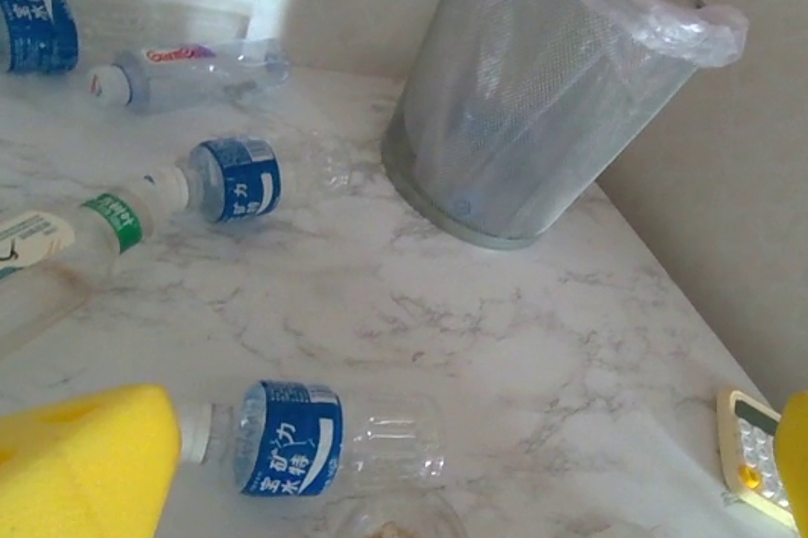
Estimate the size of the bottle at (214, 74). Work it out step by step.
Physical size ≈ 18.2 cm
Opposite edges: (88, 87), (289, 67)
Size in the image = √((289 - 88)² + (87 - 67)²) = 202 px
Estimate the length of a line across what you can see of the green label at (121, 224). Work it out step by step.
Physical size ≈ 3.7 cm
Opposite edges: (99, 196), (136, 242)
Size in the image = √((136 - 99)² + (242 - 196)²) = 59 px
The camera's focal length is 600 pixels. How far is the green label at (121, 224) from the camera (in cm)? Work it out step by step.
Distance = focal length · physical size / size in the image = 600 · 3.7 / 59 = 37.6 cm
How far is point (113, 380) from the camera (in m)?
0.357
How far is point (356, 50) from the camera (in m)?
0.712
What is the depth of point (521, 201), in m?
0.585
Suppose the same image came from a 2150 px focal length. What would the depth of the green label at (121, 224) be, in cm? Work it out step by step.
Distance = focal length · physical size / size in the image = 2150 · 3.7 / 59 = 134.8 cm
